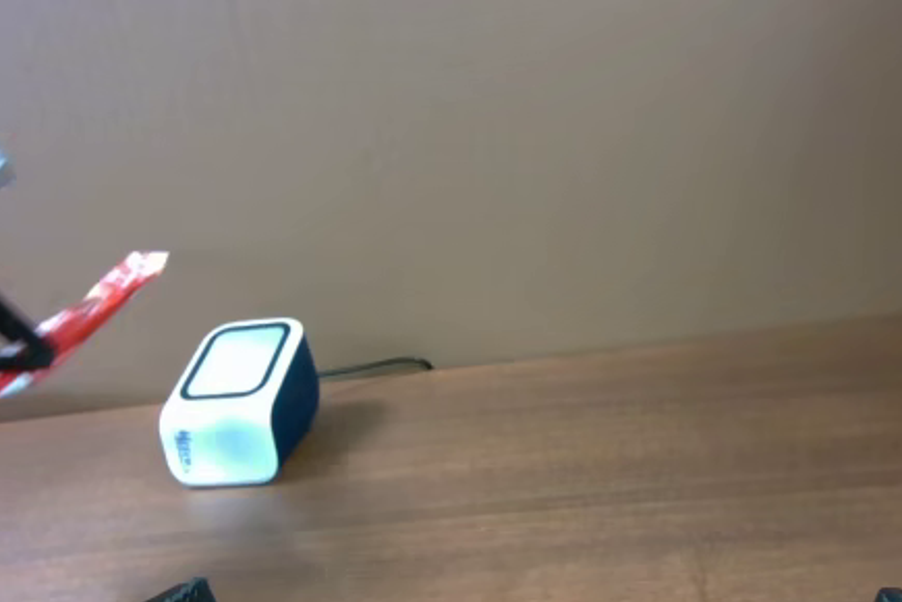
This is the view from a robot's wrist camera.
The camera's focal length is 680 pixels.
1. Camera-wise, the white barcode scanner or the red-orange plastic packet, which is closer?
the red-orange plastic packet
2. Can you estimate how wide the white barcode scanner actually is? Round it. Write numbers in words.
eleven centimetres
